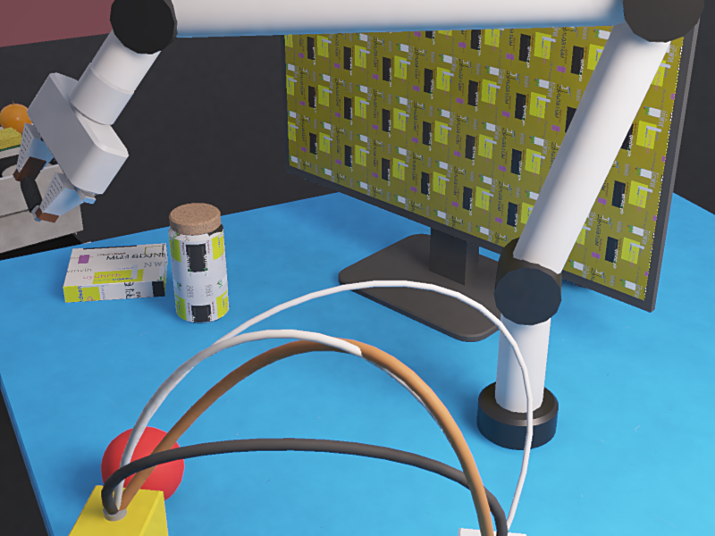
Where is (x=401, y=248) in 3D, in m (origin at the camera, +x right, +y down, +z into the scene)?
(0.056, -0.024, 1.322)

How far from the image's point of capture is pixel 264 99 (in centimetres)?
460.1

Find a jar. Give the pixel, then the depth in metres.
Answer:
(198,263), 1.136 metres

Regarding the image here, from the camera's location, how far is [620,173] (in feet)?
3.35

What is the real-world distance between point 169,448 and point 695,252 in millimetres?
815

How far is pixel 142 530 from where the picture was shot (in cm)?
77.7

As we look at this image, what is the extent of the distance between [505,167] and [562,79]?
0.13m

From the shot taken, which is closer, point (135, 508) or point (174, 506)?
point (135, 508)

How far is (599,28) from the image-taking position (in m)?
0.98

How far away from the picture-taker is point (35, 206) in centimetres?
97.4

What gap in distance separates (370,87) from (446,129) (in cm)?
11.7

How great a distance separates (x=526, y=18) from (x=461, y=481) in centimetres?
36.1

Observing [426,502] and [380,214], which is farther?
[380,214]

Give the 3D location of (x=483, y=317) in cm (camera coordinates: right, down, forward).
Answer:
(14.2, 5.6, 117.2)

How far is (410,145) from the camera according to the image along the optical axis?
1203mm

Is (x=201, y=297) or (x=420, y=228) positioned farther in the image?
(x=420, y=228)

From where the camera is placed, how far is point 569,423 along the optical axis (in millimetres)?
1014

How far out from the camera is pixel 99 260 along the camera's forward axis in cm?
127.0

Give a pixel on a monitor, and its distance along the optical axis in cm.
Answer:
[478,156], 113.8 cm
